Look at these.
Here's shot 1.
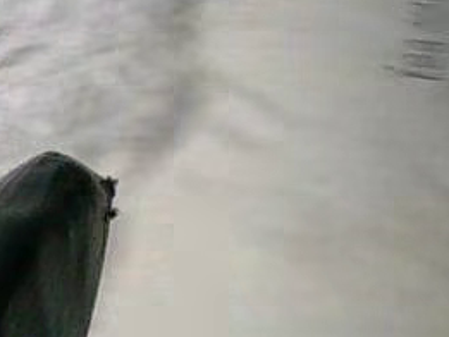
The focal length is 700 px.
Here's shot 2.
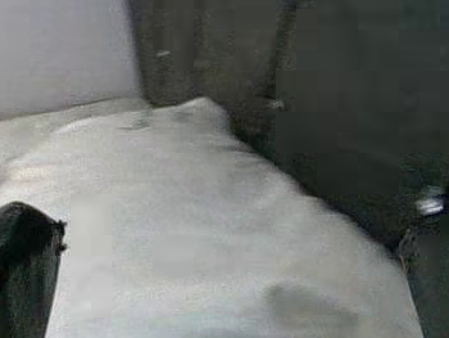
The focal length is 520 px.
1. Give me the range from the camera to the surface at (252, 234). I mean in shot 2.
0.318 m
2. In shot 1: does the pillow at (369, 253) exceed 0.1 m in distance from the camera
yes
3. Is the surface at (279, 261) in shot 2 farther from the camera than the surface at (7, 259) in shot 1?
yes
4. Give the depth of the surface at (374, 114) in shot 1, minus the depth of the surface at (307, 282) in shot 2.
0.141 m
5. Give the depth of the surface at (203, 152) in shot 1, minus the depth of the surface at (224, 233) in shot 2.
0.106 m
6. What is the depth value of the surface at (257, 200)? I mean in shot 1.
0.378 m
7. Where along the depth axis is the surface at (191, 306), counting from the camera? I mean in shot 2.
0.269 m
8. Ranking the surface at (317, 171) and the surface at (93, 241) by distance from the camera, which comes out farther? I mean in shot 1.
the surface at (317, 171)
